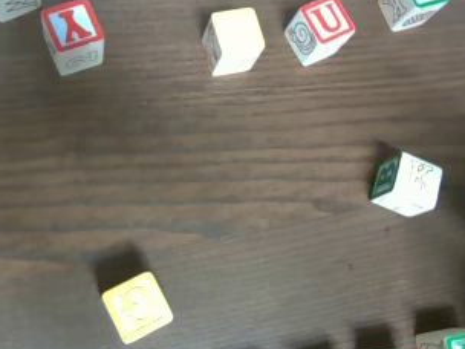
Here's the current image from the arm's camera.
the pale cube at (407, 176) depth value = 12 inches
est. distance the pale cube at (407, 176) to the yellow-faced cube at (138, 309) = 7 inches
